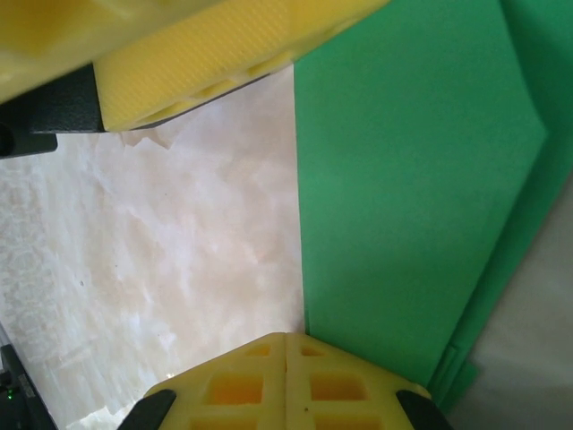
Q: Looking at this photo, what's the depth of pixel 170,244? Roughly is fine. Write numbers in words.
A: thirteen centimetres
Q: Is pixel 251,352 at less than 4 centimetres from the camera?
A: no
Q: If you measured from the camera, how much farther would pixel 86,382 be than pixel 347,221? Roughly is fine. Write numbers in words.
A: fifteen centimetres
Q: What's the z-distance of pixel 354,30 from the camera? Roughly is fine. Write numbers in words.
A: seven centimetres
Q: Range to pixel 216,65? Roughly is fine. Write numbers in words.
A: six centimetres
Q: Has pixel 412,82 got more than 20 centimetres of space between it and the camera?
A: no
